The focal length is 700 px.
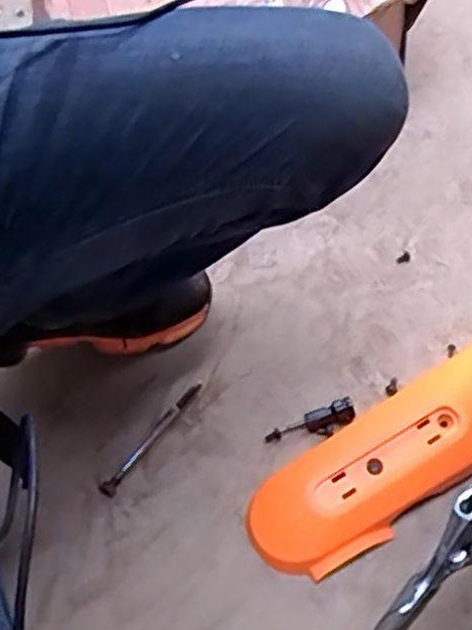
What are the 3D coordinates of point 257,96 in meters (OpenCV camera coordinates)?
(0.013, -0.135, 0.426)

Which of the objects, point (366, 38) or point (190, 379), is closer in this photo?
point (366, 38)

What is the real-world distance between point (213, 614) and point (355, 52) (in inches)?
19.09

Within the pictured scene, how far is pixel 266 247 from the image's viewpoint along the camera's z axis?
2.747 feet

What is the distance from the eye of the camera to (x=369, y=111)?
1.430 feet

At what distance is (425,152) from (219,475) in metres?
0.50

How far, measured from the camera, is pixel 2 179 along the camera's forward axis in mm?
446

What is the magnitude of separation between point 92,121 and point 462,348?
0.47m

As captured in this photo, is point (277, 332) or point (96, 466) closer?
point (96, 466)

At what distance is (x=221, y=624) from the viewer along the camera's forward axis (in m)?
0.63

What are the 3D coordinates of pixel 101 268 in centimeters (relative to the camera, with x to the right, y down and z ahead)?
(-9.6, -3.4, 50.5)

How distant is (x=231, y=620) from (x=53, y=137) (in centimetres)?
43.8

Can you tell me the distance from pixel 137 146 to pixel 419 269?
1.492 feet

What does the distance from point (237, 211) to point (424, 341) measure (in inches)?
13.96

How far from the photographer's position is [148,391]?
2.466 feet

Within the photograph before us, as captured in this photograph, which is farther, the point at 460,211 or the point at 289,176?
the point at 460,211

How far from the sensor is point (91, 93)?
1.438 ft

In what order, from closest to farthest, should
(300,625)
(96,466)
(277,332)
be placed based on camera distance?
(300,625), (96,466), (277,332)

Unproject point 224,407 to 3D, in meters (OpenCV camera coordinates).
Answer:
(-0.011, 0.094, 0.727)

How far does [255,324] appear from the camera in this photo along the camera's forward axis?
77.9 centimetres

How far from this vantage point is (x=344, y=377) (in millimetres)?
742

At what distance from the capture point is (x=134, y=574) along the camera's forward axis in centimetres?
65.8

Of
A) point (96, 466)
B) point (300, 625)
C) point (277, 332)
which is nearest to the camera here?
point (300, 625)
